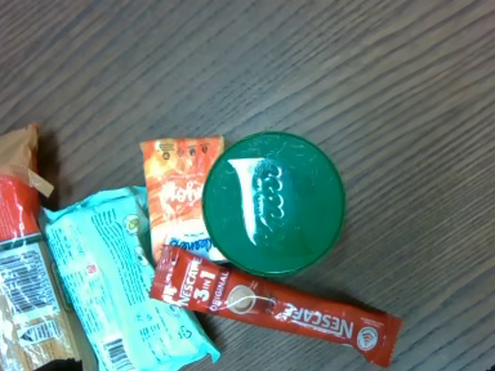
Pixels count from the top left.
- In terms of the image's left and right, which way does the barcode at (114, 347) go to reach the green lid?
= right
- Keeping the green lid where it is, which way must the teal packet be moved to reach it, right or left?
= right
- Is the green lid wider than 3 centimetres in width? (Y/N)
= Y
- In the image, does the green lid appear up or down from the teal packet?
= up
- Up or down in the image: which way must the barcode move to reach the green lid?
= up
